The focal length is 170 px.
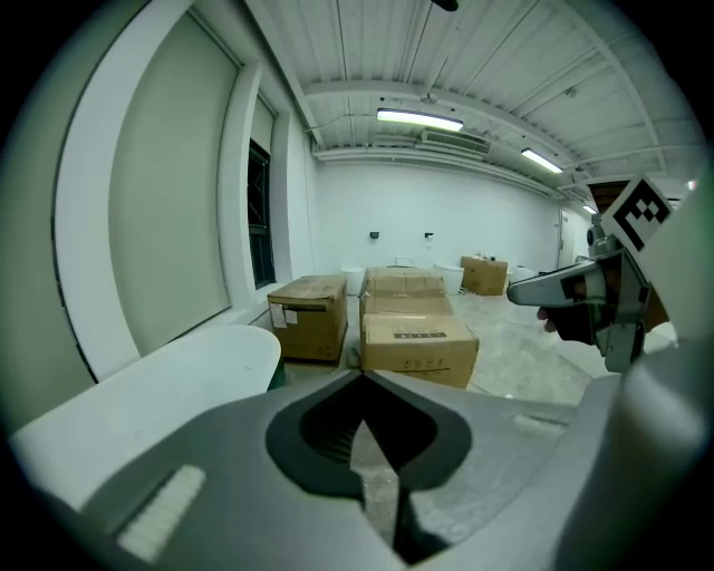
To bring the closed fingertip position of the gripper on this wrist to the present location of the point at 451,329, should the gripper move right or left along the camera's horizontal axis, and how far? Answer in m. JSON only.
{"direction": "right", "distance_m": 0.444}

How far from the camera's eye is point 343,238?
120.02 inches

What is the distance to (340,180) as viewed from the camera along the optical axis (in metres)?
2.794

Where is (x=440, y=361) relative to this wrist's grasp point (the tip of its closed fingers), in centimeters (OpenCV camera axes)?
(35.7, 27.9, 57.2)

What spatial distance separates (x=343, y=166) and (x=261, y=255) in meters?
2.291

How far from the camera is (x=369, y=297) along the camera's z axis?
3.340ft

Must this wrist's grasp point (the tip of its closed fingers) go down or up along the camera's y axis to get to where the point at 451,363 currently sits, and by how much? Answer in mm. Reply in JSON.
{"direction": "down", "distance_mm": 291}

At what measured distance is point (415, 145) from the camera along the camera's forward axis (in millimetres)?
2270

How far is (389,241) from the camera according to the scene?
122.05 inches

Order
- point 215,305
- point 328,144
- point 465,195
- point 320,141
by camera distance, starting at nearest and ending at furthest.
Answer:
point 215,305 → point 320,141 → point 328,144 → point 465,195

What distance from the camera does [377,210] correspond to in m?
2.954

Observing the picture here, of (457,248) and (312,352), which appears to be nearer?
(312,352)

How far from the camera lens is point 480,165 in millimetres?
2377

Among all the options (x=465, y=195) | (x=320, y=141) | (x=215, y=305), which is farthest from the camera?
(x=465, y=195)

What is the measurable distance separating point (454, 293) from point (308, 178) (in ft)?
10.136

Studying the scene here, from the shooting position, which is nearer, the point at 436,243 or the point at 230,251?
the point at 230,251

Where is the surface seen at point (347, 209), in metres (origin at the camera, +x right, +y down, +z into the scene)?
(-0.209, -1.458, 2.926)

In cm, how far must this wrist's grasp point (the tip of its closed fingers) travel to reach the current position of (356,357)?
112.8

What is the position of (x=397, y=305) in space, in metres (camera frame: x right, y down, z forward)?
(0.234, 0.101, 0.998)

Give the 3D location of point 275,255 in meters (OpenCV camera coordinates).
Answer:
(-0.943, -0.364, 1.766)

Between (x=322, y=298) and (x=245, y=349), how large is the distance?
0.534 meters

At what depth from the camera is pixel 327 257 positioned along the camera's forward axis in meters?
3.108

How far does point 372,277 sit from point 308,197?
1947 mm

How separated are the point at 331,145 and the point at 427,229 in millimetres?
2454

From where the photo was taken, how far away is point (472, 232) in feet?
10.073

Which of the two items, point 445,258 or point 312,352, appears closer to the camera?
point 312,352

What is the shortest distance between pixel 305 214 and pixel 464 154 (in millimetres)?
2943
